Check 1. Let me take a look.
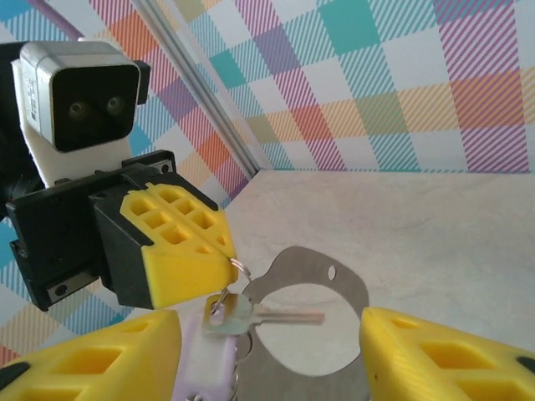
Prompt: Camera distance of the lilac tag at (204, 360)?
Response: Roughly 13.1 cm.

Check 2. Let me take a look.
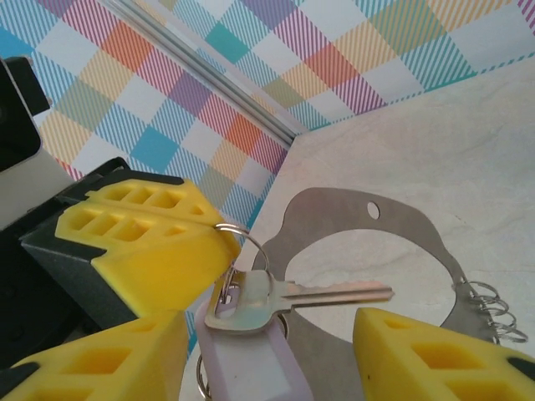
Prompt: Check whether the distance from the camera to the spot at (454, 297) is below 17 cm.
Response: no

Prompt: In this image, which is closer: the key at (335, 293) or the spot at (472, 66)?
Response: The key at (335, 293) is in front.

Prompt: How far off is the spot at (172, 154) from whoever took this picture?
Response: Around 80.9 cm.

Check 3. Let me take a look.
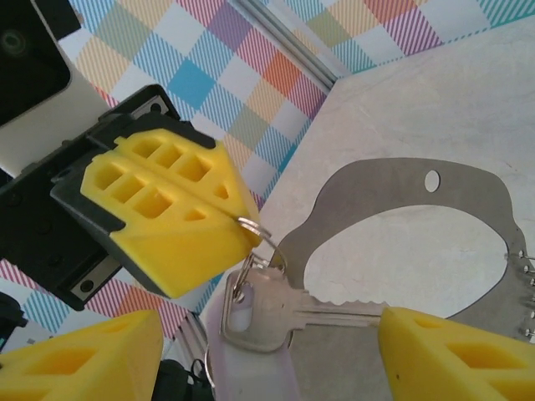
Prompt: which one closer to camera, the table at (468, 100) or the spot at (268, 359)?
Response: The spot at (268, 359) sits closer.

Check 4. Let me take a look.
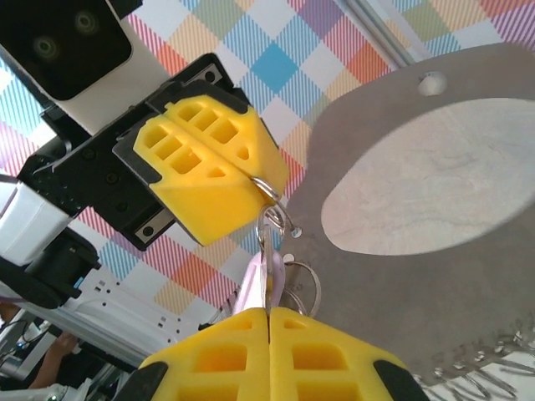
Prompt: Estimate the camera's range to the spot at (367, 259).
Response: Around 55.7 cm.

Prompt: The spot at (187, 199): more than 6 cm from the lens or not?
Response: yes

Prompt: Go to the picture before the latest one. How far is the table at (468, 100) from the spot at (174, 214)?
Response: Approximately 52.4 cm.

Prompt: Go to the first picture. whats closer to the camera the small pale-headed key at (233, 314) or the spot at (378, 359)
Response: The spot at (378, 359), I think.

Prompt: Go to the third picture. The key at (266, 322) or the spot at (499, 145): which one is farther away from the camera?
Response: The spot at (499, 145) is the more distant one.

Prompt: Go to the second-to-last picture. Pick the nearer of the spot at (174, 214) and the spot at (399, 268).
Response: The spot at (174, 214) is in front.

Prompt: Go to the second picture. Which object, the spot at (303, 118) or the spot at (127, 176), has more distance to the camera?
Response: I think the spot at (303, 118).

